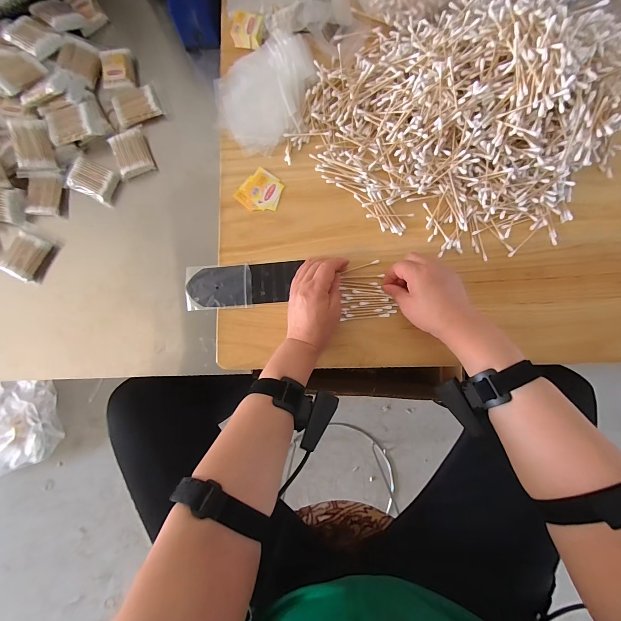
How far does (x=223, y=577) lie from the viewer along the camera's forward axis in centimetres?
22.2

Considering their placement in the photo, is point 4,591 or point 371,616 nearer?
point 371,616

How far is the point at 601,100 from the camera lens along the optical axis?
0.356 m

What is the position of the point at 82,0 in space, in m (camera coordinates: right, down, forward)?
(-0.414, -0.563, 0.551)

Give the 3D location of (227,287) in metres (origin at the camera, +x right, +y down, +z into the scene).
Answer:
(-0.124, -0.034, 0.455)

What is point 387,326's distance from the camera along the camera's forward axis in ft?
1.425

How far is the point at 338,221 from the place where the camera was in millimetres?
457

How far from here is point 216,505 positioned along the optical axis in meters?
0.255

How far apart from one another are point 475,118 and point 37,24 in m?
0.731

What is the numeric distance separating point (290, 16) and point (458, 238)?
0.418 m

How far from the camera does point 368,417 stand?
909mm

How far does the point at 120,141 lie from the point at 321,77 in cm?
35.7

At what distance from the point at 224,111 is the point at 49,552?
129.4cm

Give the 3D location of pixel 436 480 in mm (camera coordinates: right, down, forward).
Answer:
(200, 268, 479)

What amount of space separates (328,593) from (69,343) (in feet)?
1.722

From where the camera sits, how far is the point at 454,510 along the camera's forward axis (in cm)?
45.5

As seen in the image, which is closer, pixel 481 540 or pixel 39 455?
pixel 481 540

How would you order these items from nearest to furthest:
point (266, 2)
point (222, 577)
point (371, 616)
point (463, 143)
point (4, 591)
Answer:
point (222, 577), point (371, 616), point (463, 143), point (266, 2), point (4, 591)

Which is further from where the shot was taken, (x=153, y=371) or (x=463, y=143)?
(x=153, y=371)

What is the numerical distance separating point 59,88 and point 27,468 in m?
1.051

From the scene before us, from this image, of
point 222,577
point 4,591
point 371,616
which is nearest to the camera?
point 222,577

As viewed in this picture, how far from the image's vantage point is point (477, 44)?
14.54 inches

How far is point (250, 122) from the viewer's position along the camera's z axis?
473mm
